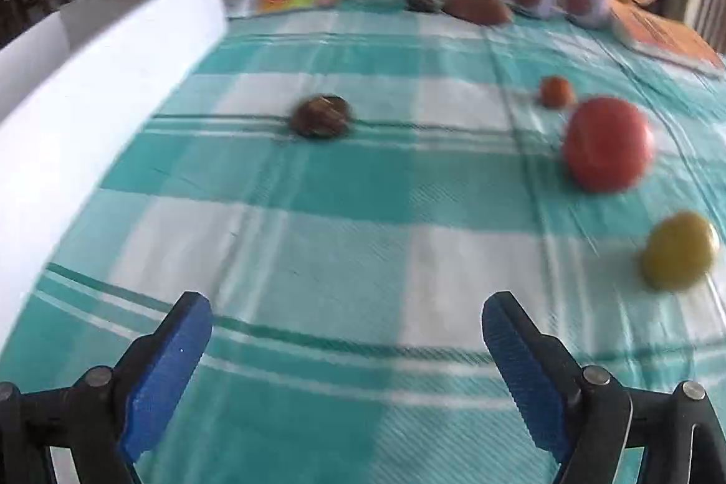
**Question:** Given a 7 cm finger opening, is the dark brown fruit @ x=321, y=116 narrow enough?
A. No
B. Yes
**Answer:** B

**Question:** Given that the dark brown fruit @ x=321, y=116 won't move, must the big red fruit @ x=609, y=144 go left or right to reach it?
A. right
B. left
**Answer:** B

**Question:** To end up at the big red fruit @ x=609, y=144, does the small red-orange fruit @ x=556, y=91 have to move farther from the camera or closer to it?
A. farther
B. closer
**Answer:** B

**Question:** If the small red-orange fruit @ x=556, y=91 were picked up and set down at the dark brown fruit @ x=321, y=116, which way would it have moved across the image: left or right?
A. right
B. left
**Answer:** B

